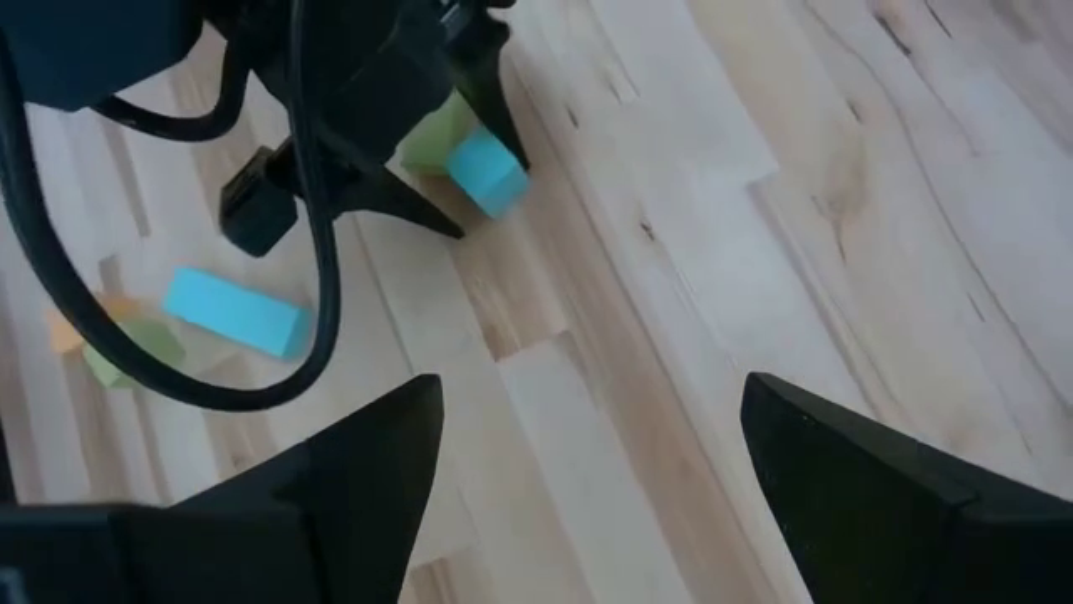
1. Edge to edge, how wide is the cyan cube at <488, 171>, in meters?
0.039 meters wide.
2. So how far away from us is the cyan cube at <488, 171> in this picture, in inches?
It's about 10.8 inches away.
